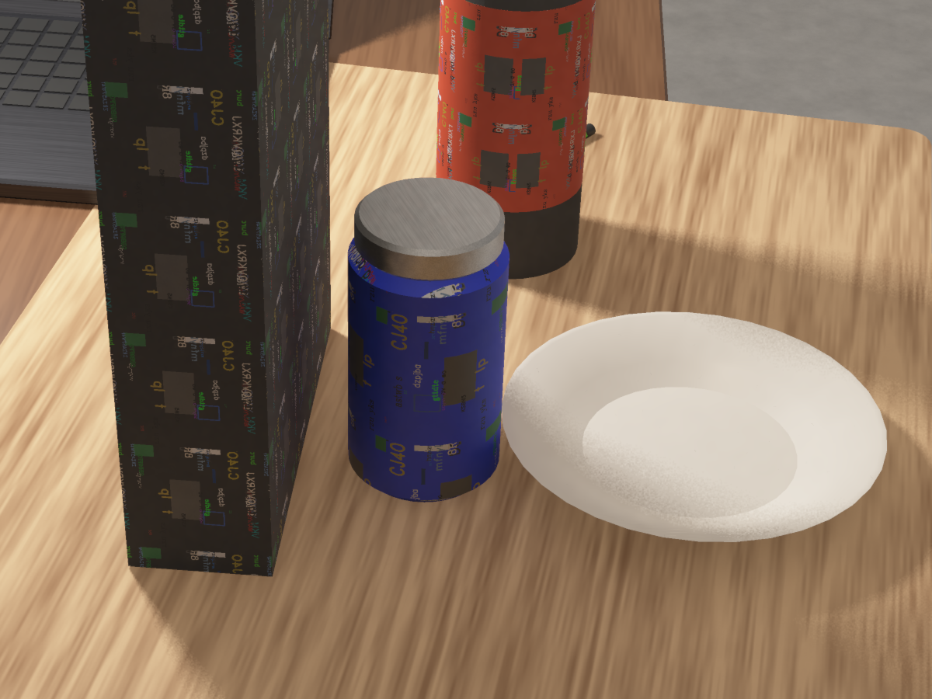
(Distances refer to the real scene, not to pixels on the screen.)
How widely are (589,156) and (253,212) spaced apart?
17.17 inches

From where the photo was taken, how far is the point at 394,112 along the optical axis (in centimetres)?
118.1

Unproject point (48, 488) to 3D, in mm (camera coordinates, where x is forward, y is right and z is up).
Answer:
(884, -183, -61)

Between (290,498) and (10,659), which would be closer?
(10,659)

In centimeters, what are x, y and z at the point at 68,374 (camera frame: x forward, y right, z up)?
(95.4, -18.8, -1.2)

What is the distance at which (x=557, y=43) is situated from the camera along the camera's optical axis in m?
0.96

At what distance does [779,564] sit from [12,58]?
0.59m

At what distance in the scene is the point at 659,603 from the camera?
0.83 m

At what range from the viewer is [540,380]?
932 mm

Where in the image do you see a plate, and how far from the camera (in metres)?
(694, 426), 0.929 metres

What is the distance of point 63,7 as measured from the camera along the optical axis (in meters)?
1.25

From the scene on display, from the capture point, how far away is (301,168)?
0.84 meters

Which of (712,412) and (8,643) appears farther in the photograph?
(712,412)

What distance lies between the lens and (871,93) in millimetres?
3255

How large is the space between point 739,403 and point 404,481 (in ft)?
0.57

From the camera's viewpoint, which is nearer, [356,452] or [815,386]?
[356,452]

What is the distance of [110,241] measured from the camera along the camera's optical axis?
2.464 feet

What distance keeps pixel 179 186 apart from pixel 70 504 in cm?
20.1
